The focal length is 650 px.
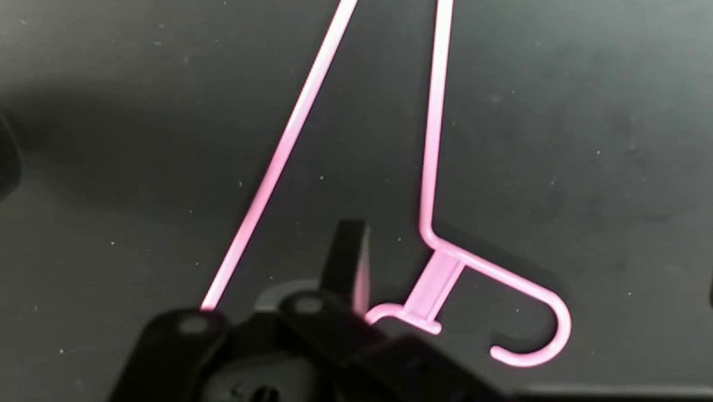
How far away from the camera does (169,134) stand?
0.363 metres

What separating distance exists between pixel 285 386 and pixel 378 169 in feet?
0.806

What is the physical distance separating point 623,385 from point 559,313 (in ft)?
0.228

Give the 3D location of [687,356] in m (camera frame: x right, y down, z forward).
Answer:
(0.200, 0.094, 0.377)

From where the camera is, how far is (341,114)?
349 millimetres

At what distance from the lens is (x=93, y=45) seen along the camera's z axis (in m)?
0.351

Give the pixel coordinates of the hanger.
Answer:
(437, 282)

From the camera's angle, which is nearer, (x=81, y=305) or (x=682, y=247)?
(x=682, y=247)

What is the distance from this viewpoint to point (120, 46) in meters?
0.350

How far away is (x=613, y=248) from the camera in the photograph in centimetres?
35.7

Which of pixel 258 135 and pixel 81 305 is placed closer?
pixel 258 135

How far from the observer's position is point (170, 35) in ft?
1.132

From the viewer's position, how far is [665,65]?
1.049ft

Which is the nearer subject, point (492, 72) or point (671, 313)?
point (492, 72)

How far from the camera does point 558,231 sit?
14.06 inches

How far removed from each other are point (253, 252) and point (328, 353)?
28.4 cm

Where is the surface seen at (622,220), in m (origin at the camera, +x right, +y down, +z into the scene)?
(0.150, 0.011, 0.351)

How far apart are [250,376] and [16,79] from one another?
1.022ft
